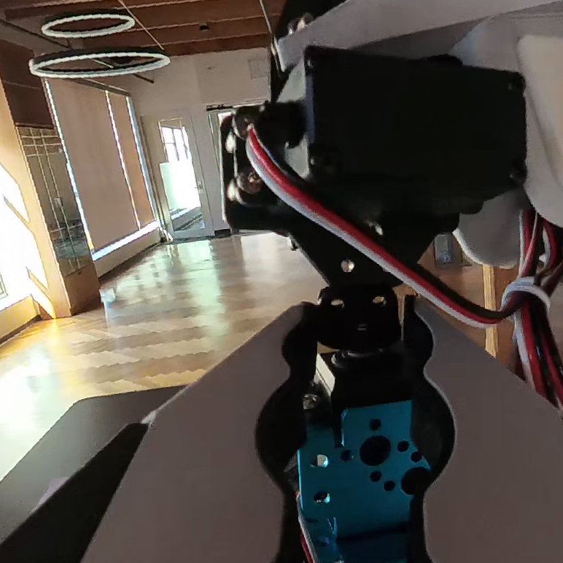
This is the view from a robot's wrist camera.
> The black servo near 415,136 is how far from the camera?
About 11.0 cm.
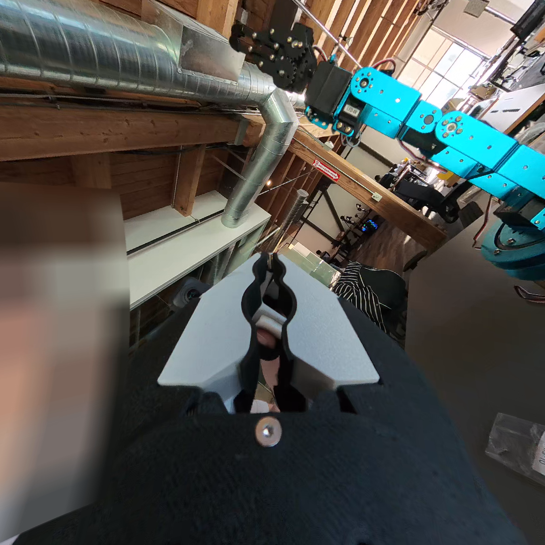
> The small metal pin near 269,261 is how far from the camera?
About 13.1 cm.
